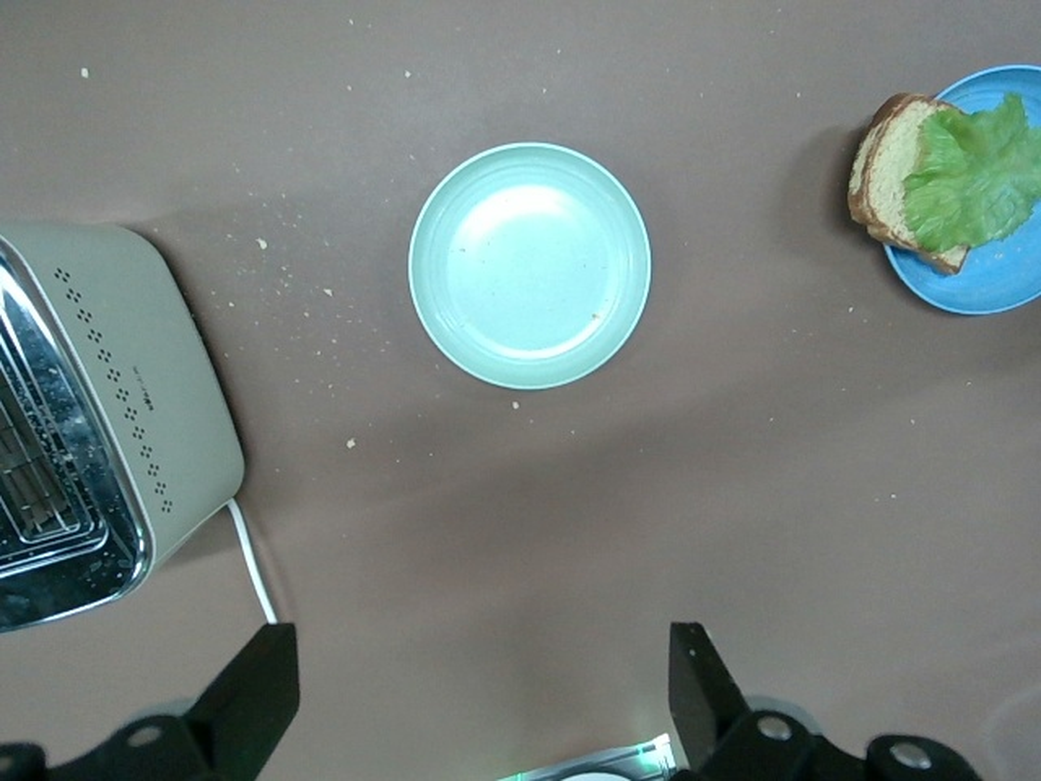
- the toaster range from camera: 38.5 centimeters
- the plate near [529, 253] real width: 19.8 centimeters
